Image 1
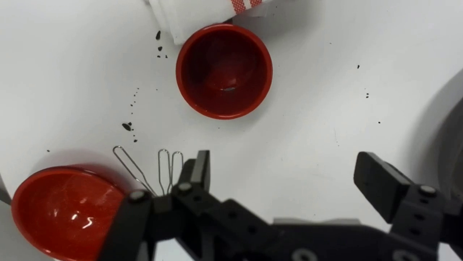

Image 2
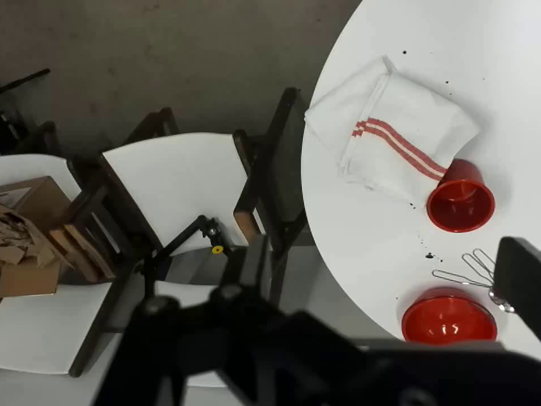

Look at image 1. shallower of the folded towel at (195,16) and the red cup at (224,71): folded towel
